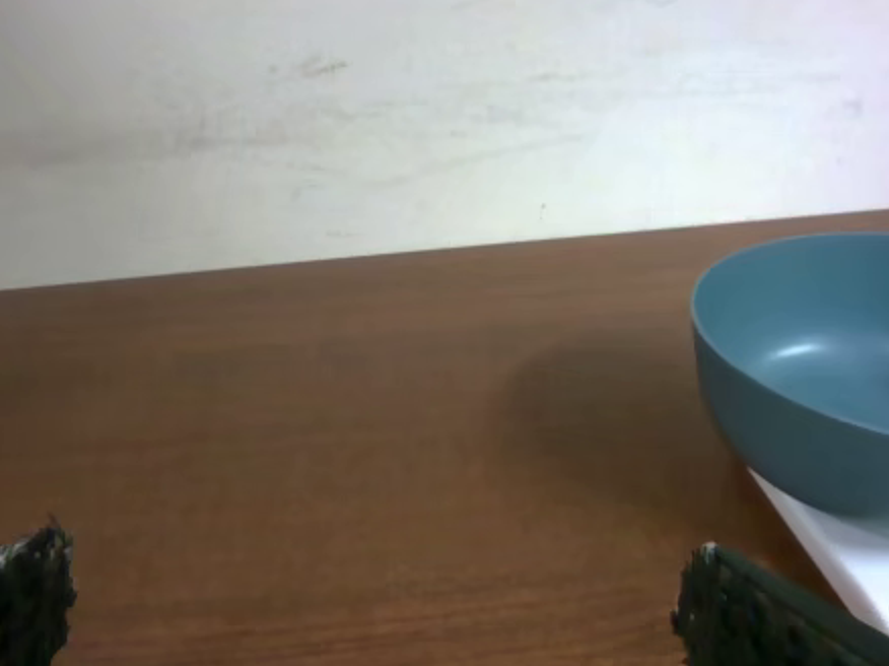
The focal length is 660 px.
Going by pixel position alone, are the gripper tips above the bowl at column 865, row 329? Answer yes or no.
no

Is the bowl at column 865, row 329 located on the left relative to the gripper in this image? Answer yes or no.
no

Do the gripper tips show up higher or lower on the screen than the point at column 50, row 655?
higher

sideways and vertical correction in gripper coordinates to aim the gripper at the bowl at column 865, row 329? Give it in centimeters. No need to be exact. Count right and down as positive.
(25, 7)

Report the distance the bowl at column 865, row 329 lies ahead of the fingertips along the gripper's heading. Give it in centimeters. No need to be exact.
24

